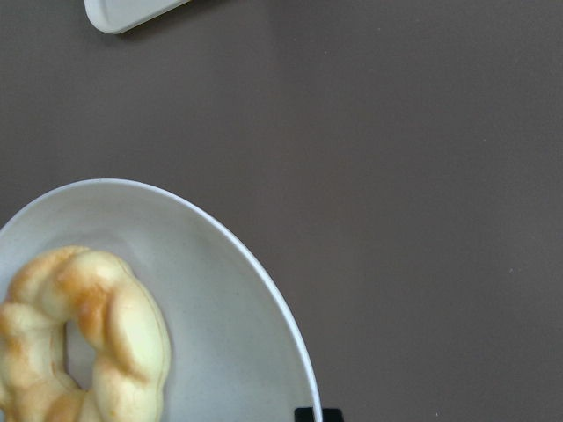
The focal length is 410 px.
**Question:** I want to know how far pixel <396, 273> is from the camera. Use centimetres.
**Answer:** 30.3

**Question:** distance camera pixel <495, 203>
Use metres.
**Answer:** 0.277

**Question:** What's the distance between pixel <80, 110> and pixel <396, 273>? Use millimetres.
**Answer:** 345

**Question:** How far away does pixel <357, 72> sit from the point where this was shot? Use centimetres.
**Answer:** 30.8

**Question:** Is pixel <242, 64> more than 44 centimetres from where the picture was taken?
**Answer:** Nope

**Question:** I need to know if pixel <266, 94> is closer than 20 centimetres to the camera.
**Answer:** Nope

